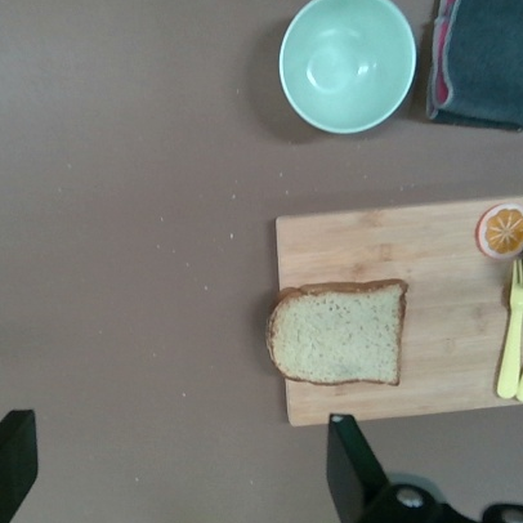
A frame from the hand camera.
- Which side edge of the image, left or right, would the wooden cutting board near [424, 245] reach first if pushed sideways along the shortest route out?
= right
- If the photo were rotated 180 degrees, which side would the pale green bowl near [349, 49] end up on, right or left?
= left
